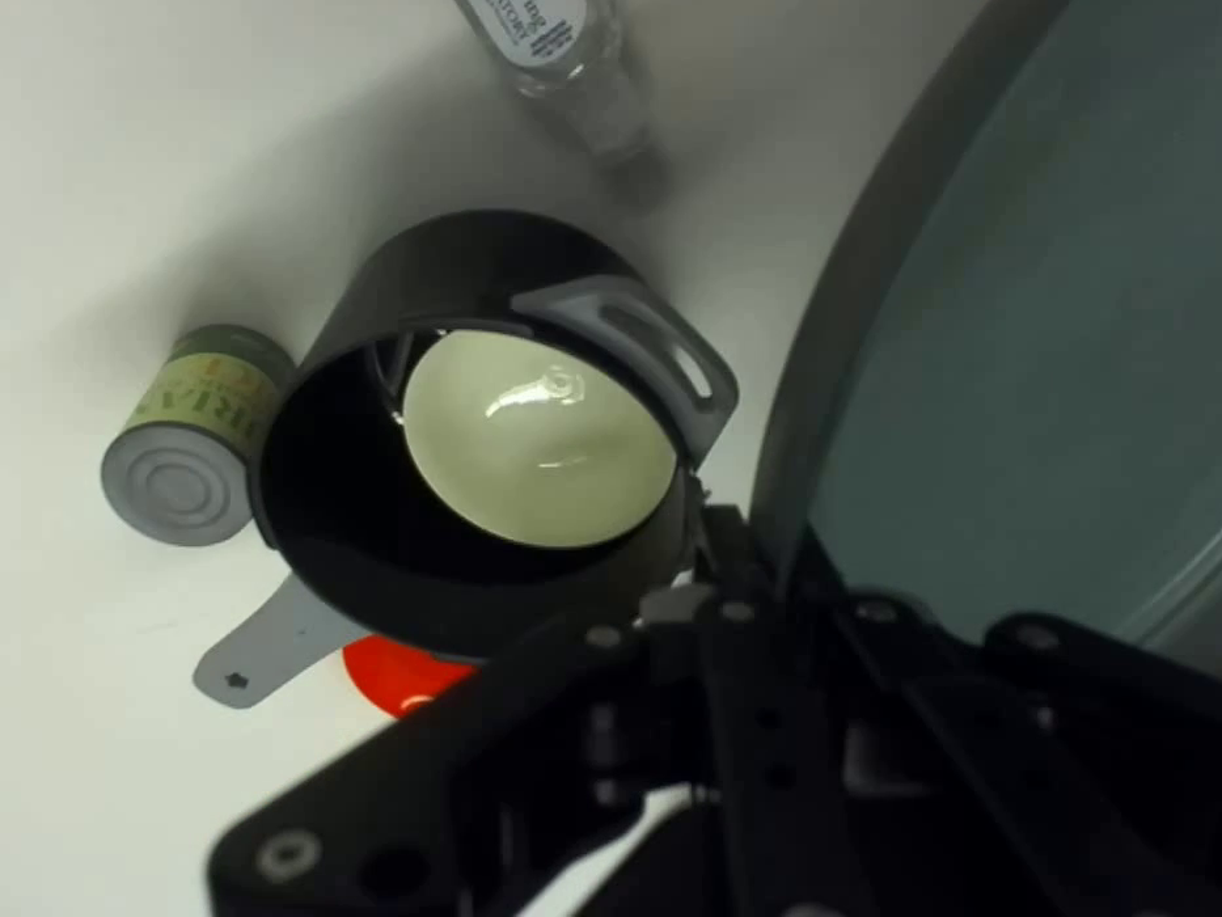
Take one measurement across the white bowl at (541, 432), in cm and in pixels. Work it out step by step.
Real span ≈ 8.4 cm
Edge pixels: (408, 383), (656, 507)
Span in pixels = √((656 − 408)² + (507 − 383)²) = 277 px
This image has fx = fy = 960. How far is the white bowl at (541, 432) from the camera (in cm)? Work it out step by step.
Depth = focal length × real span / span in pixels = 960 × 8.4 / 277 = 29.1 cm
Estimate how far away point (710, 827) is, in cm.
8.9
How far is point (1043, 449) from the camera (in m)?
0.18
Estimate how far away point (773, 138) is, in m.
0.28
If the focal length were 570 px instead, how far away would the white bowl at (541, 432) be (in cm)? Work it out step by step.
Depth = focal length × real span / span in pixels = 570 × 8.4 / 277 = 17.3 cm
